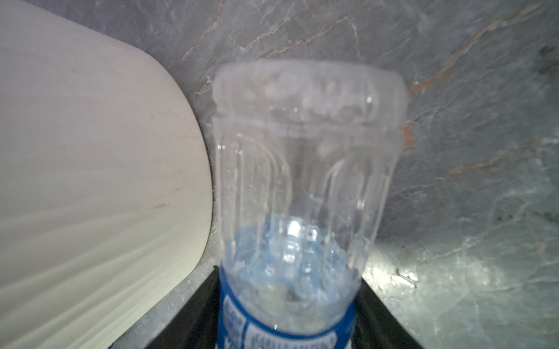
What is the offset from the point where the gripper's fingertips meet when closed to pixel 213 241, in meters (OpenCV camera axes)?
(-0.057, 0.008, 0.070)

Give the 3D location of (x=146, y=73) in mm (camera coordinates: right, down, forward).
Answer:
(-90, -58, 129)

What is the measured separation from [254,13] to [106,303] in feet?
0.541

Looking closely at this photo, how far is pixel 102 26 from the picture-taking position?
179mm

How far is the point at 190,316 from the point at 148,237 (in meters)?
0.062

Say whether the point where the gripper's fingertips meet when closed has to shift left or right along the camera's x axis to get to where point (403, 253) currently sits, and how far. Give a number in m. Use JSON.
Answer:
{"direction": "right", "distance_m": 0.065}

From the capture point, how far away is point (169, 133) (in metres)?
0.124

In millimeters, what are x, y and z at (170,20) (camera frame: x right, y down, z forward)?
(-83, -103, 145)

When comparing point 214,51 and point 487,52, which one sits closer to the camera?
point 487,52

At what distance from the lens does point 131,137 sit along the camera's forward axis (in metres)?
0.103

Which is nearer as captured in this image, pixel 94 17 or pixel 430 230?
pixel 430 230

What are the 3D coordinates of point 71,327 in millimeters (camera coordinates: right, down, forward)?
(-90, 63, 83)

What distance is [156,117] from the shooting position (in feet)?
0.393

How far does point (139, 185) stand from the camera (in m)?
0.103

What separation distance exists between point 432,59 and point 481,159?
0.046 meters

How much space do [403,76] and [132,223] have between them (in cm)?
14.9

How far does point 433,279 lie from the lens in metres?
0.101

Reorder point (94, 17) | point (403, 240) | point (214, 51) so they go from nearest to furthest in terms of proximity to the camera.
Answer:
point (403, 240), point (214, 51), point (94, 17)

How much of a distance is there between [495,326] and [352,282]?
0.077 m

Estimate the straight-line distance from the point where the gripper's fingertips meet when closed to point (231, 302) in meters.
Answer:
0.030

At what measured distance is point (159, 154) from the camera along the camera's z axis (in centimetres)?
11.5

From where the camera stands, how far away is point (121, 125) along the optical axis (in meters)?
0.100

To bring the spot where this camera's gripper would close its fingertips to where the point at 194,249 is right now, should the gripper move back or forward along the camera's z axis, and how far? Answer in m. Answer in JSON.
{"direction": "forward", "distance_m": 0.057}

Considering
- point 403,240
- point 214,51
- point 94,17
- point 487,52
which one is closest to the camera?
point 487,52

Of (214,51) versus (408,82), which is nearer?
(408,82)

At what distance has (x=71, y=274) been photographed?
7.9 centimetres
